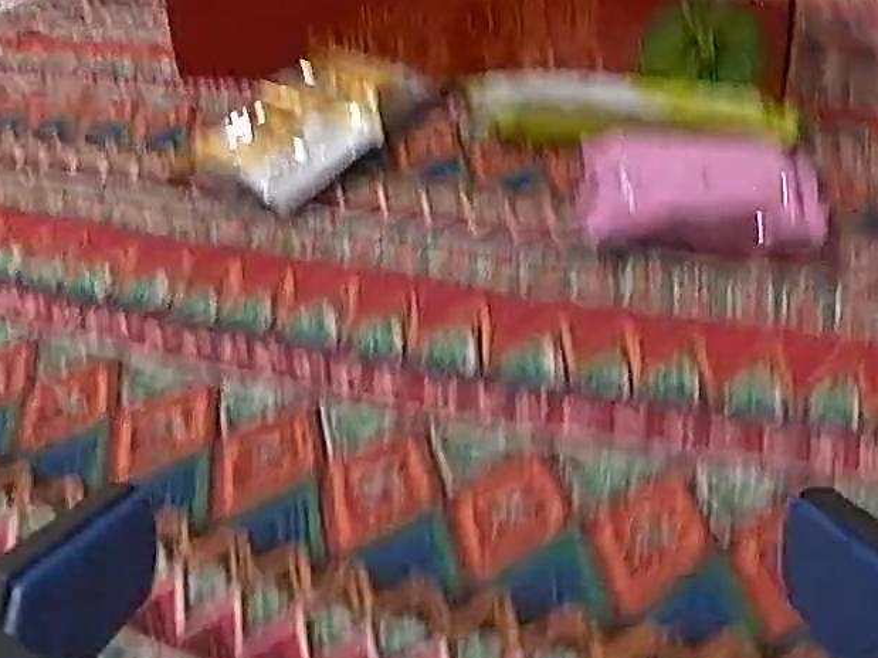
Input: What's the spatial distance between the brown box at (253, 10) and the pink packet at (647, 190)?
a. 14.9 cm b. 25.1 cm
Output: b.
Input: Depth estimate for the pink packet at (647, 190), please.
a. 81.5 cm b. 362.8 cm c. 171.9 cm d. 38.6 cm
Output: d.
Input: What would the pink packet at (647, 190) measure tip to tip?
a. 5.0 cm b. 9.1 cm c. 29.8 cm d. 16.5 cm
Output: b.
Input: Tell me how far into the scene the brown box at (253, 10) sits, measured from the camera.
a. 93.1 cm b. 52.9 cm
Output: b.
